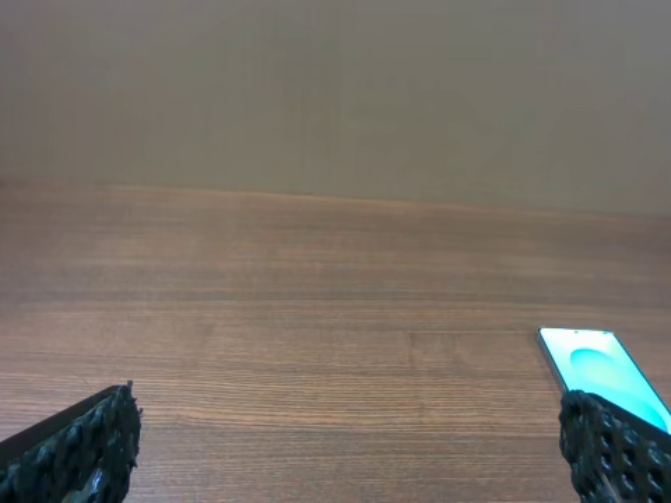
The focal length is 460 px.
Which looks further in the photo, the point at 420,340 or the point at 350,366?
the point at 420,340

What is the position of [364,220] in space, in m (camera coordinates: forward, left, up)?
(0.579, -0.037, 0.040)

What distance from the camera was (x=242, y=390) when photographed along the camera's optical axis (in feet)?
1.07

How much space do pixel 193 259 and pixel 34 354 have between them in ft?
0.55

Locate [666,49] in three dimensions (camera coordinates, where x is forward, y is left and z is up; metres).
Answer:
(0.537, -0.411, 0.251)

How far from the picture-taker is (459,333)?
39.3cm

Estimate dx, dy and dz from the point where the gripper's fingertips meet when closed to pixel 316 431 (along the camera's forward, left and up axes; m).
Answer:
(0.203, 0.016, -0.084)

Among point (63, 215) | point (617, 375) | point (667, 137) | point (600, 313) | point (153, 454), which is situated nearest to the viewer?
point (153, 454)

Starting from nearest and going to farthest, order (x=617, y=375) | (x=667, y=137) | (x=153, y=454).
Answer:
1. (x=153, y=454)
2. (x=617, y=375)
3. (x=667, y=137)

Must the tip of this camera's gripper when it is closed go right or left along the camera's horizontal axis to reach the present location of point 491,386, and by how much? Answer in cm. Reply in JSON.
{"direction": "right", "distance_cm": 11.5}

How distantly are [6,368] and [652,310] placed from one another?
56.4 centimetres

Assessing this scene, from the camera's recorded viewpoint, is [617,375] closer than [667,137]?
Yes

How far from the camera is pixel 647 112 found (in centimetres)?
57.7

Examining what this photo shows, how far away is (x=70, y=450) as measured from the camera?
76 mm

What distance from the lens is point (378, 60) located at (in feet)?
1.80

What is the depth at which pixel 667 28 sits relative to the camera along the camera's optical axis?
525 mm

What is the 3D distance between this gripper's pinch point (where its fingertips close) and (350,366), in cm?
26.2

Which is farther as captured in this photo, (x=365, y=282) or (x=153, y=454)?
(x=365, y=282)

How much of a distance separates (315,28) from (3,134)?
1.384 feet

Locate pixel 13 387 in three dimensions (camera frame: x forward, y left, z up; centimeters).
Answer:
(31.9, 22.0, -9.3)

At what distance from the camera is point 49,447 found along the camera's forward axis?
0.07m

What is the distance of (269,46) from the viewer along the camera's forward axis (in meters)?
0.54

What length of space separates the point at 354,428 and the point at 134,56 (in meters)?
0.50

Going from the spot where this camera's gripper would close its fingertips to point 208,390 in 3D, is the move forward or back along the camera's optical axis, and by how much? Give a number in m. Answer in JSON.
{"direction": "forward", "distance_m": 0.229}

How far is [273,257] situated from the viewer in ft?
1.60

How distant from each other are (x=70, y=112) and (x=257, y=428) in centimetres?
49.6

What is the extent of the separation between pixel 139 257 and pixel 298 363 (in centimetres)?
22.6
